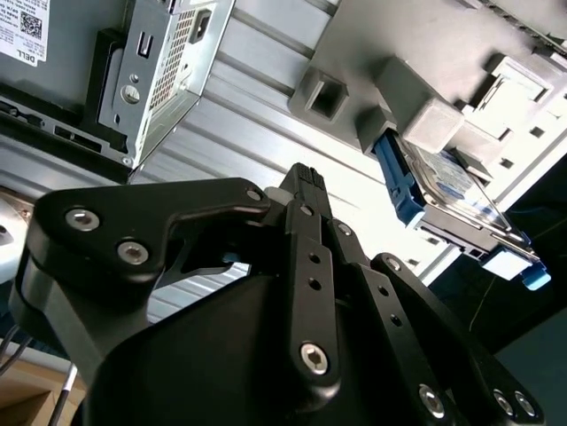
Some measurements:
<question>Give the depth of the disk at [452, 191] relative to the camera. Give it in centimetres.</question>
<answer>It's about 26.2 centimetres away.</answer>
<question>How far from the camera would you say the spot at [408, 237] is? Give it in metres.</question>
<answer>Around 0.434 metres.</answer>
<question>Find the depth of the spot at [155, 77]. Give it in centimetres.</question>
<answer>The camera is 17.5 centimetres from the spot at [155, 77].</answer>
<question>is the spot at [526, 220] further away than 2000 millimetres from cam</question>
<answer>no</answer>
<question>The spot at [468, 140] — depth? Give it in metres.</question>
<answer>It's about 0.352 metres away.</answer>
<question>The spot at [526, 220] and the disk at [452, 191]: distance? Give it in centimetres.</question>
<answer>They're about 136.0 centimetres apart.</answer>
